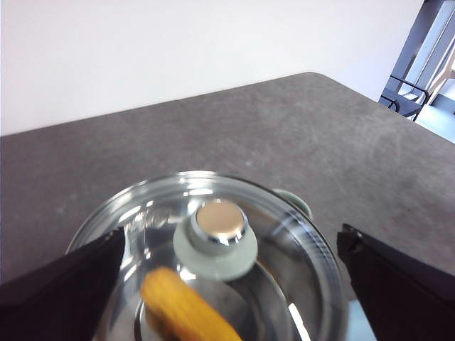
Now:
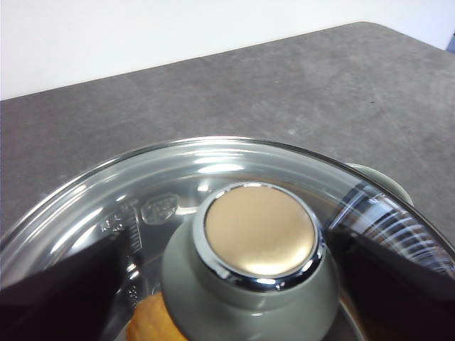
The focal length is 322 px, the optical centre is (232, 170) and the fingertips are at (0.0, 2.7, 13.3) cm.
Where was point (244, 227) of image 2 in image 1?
[214, 219]
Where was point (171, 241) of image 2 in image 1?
[177, 230]
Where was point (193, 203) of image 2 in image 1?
[181, 214]
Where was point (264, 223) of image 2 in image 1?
[222, 218]
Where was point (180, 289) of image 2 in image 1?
[184, 250]
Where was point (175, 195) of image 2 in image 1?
[169, 209]
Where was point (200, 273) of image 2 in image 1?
[194, 241]
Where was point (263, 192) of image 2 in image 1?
[223, 205]
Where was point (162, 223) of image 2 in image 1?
[159, 228]
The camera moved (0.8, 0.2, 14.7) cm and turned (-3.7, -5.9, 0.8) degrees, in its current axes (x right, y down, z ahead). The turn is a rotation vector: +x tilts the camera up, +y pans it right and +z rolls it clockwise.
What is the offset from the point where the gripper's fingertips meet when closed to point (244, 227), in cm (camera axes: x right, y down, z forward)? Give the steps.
Match in image 1: (214, 219)
Lens distortion: small
Corrected for the turn = (214, 219) rotated by (3.7, 5.9, -0.8) degrees = (248, 198)
Disparity in y = 198 − 227 = -29 px
Pixels from centre = 198 − 170 = 28 px
Depth = (focal length × move down − pixels from centre × move ahead) ÷ disparity = (322 × 0.2 − 28 × 14.7) ÷ (-29) = (64.4 − 411.6) ÷ (-29) = -347.2 ÷ (-29) = 12.0 cm
Right of the camera = (x − centre x) × depth ÷ focal length = (244 − 232) × 12.0 ÷ 322 = 0.4 cm
Down from the camera = (y − centre y) × depth ÷ focal length = (227 − 170) × 12.0 ÷ 322 = 2.1 cm
From the fingertips = (right, down, depth) − fingertips = (0.4, 2.1, 12.0) − (0.0, 2.7, 13.3) = (0.4, -0.6, -1.3) cm
Would closing now pinch that exact spot? yes
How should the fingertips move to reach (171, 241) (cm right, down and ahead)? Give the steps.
Match in image 1: (177, 230)
Lens distortion: small
Corrected for the turn = (177, 230) rotated by (3.7, 5.9, -0.8) degrees = (212, 209)
Disparity in x = 212 − 171 = 41 px
Pixels from centre = 212 − 232 = -20 px
Depth = (focal length × move right − pixels from centre × move ahead) ÷ disparity = (322 × 0.8 − (-20) × 14.7) ÷ 41 = (257.6 − (-294)) ÷ 41 = 551.6 ÷ 41 = 13.5 cm
Right of the camera = (x − centre x) × depth ÷ focal length = (171 − 232) × 13.5 ÷ 322 = -2.6 cm
Down from the camera = (y − centre y) × depth ÷ focal length = (241 − 170) × 13.5 ÷ 322 = 3.0 cm
From the fingertips = (right, down, depth) − fingertips = (-2.6, 3.0, 13.5) − (0.0, 2.7, 13.3) = (-2.6, 0.3, 0.2) cm
Would closing now pinch that exact spot? maybe
